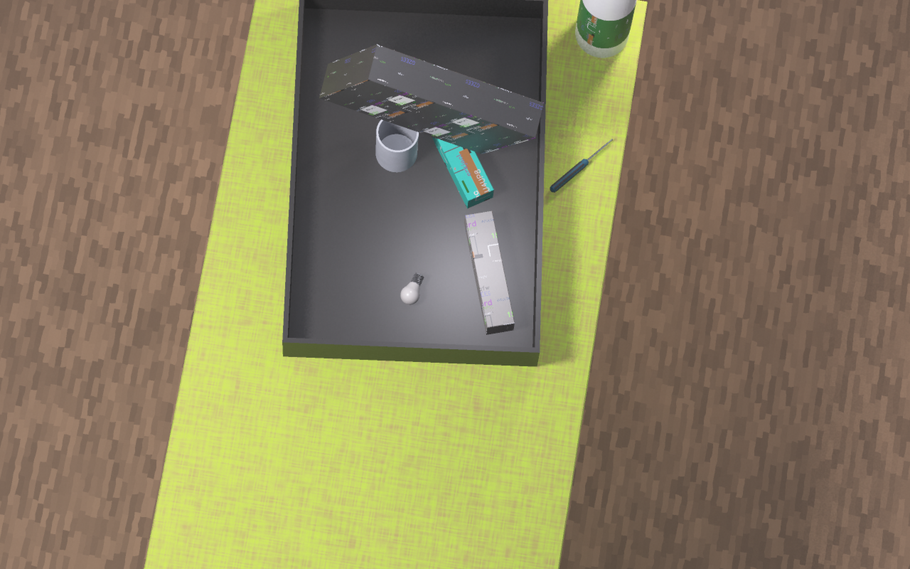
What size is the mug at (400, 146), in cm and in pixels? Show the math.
Actual size: about 6.4 cm
Edges: (376, 145), (416, 147)
Apparent size = sqrt((416 - 376)^2 + (147 - 145)^2) = 40 px
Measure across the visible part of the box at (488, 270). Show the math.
Actual size: about 19.7 cm
Edges: (477, 213), (501, 332)
Apparent size = sqrt((501 - 477)^2 + (332 - 213)^2) = 121 px
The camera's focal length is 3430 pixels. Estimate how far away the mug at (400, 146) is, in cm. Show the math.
Depth = focal length * actual size / apparent size = 3430 * 6.4 / 40 = 548.8 cm
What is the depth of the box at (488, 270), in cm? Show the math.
Depth = focal length * actual size / apparent size = 3430 * 19.7 / 121 = 558.4 cm
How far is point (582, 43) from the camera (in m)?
5.558
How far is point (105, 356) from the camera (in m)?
6.064
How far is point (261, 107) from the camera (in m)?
5.526
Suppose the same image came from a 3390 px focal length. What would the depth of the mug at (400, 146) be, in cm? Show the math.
Depth = focal length * actual size / apparent size = 3390 * 6.4 / 40 = 542.4 cm
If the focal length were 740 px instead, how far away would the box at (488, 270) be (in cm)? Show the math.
Depth = focal length * actual size / apparent size = 740 * 19.7 / 121 = 120.5 cm
